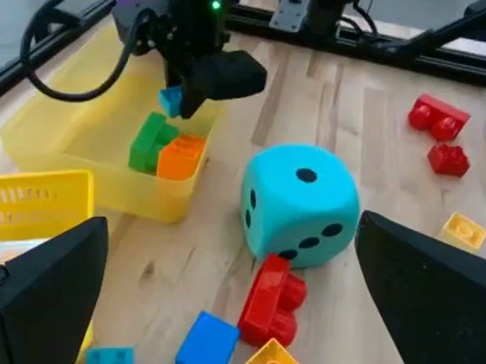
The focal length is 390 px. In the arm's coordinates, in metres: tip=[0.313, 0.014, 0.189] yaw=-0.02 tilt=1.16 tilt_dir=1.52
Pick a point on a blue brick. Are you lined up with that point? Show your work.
Blue brick: at (206, 350)
Spot straight below the gripper: below the picture
Gap right in the picture ≈ 0.008 m
Gap up in the picture ≈ 0.033 m
Picture right, in the arm's axes = (cos(yaw), sin(yaw)) = (cos(-0.02), sin(-0.02)) = (1.000, -0.020)
Picture up, in the arm's axes = (-sin(yaw), cos(yaw)) = (0.020, 1.000)
Move = gap right * picture right + gap up * picture up = 0.008 * (1.000, -0.020) + 0.033 * (0.020, 1.000) = (0.009, 0.033) m
New position = tip + move = (0.313, 0.014) + (0.009, 0.033) = (0.322, 0.047) m
Distance to move = sqrt(0.009^2 + 0.033^2) = 0.034 m
Lined up (within 0.02 m)? 0.034 >= 0.02, so no
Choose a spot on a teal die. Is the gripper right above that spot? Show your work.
Teal die: at (301, 205)
Spot straight below the gripper: below the picture
Gap right in the picture ≈ 0.077 m
Gap up in the picture ≈ 0.121 m
Picture right, in the arm's axes = (cos(yaw), sin(yaw)) = (cos(-0.02), sin(-0.02)) = (1.000, -0.020)
Picture up, in the arm's axes = (-sin(yaw), cos(yaw)) = (0.020, 1.000)
Move = gap right * picture right + gap up * picture up = 0.077 * (1.000, -0.020) + 0.121 * (0.020, 1.000) = (0.079, 0.119) m
New position = tip + move = (0.313, 0.014) + (0.079, 0.119) = (0.392, 0.133) m
Distance to move = sqrt(0.079^2 + 0.119^2) = 0.143 m
Lined up (within 0.02 m)? 0.143 >= 0.02, so no
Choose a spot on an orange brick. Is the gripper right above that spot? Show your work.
Orange brick: at (177, 160)
Spot straight below the gripper: below the picture
Gap right in the picture ≈ -0.018 m
Gap up in the picture ≈ 0.182 m
Picture right, in the arm's axes = (cos(yaw), sin(yaw)) = (cos(-0.02), sin(-0.02)) = (1.000, -0.020)
Picture up, in the arm's axes = (-sin(yaw), cos(yaw)) = (0.020, 1.000)
Move = gap right * picture right + gap up * picture up = -0.018 * (1.000, -0.020) + 0.182 * (0.020, 1.000) = (-0.014, 0.182) m
New position = tip + move = (0.313, 0.014) + (-0.014, 0.182) = (0.299, 0.196) m
Distance to move = sqrt((-0.014)^2 + 0.182^2) = 0.183 m
Lined up (within 0.02 m)? 0.183 >= 0.02, so no
